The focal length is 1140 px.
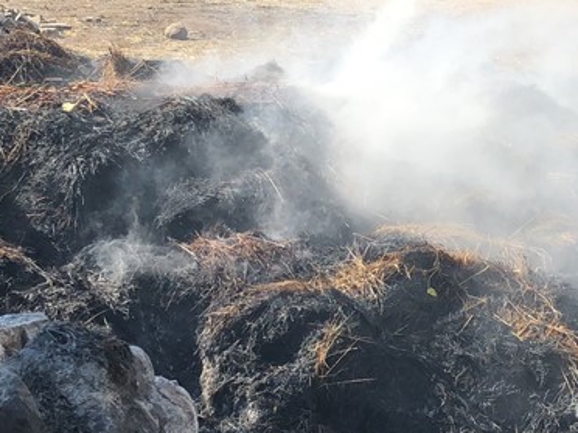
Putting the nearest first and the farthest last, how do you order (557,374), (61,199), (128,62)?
(557,374)
(61,199)
(128,62)

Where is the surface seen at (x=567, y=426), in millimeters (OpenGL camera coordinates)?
(1033, -778, -4162)

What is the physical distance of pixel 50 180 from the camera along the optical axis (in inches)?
211

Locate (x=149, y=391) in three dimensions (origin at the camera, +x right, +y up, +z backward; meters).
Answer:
(-0.42, -0.54, -3.58)

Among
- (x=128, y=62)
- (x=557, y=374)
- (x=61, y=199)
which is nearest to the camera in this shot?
(x=557, y=374)

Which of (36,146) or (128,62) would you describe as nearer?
(36,146)

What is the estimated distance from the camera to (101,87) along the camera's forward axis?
6.37 m

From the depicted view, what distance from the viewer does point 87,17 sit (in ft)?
37.4

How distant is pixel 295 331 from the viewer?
4429 millimetres

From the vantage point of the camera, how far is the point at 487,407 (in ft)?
13.9

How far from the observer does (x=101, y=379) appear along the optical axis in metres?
3.21

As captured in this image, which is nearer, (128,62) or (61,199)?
(61,199)

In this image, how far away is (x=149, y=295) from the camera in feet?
15.6

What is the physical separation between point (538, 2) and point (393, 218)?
8.20 metres

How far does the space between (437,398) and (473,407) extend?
139 mm

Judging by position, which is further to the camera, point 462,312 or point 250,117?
point 250,117

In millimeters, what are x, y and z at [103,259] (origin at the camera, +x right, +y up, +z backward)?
(-787, -186, -4973)

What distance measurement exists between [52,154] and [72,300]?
3.30 feet

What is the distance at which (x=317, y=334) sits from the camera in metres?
4.39

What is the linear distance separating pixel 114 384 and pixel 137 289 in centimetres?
154

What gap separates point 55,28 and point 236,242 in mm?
6415

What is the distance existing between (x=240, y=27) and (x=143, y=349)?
6.96m

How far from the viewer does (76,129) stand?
5.67 metres
